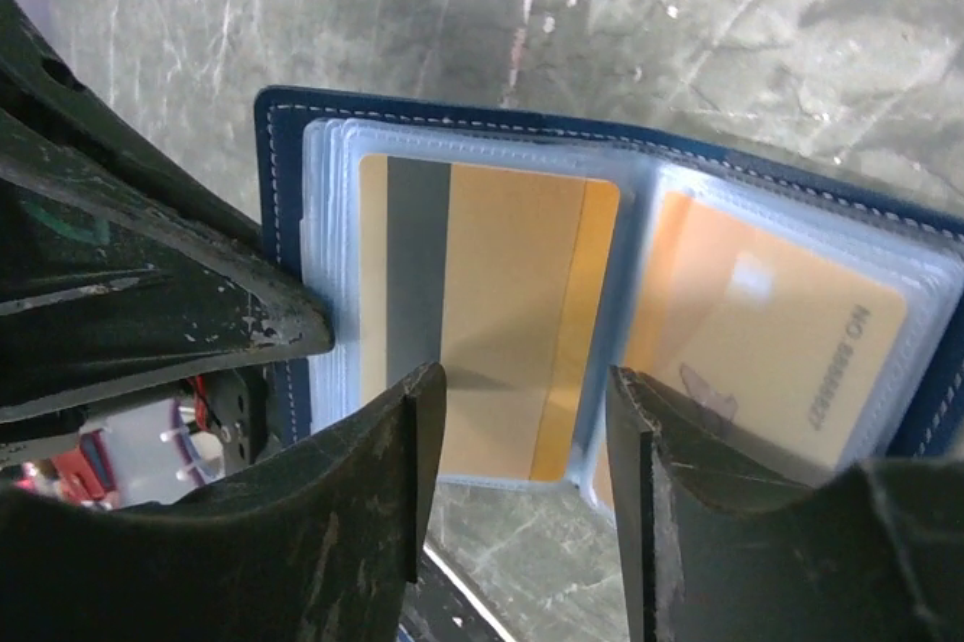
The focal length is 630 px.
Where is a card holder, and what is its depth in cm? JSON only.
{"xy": [493, 232], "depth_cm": 13.4}
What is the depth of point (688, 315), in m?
0.13
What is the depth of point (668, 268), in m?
0.14
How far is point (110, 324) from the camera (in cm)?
13.6
